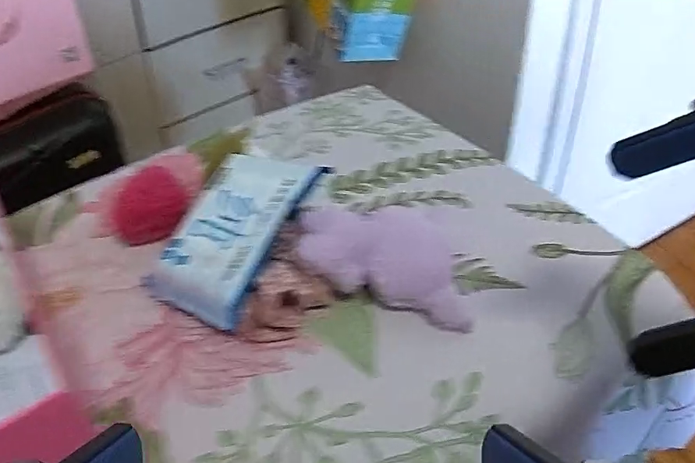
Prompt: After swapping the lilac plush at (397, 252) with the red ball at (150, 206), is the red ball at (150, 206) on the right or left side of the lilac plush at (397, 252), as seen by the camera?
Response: right

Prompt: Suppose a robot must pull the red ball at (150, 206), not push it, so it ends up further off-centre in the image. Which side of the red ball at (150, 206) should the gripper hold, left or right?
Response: left

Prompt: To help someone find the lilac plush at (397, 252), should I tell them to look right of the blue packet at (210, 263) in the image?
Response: yes

